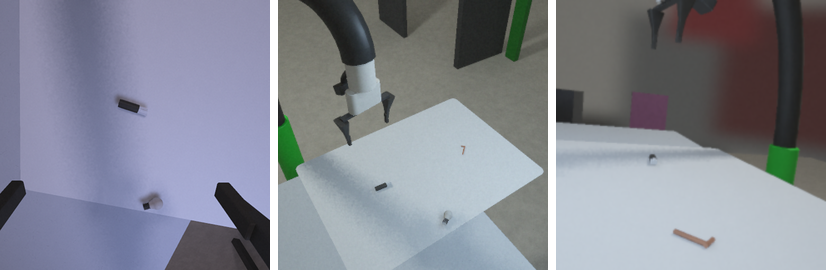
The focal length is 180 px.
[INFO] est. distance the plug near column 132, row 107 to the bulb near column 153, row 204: 8.0in
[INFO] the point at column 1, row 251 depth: 17.5in
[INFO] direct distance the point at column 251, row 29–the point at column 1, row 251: 27.7in
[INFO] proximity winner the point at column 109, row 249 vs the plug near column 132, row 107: the plug near column 132, row 107
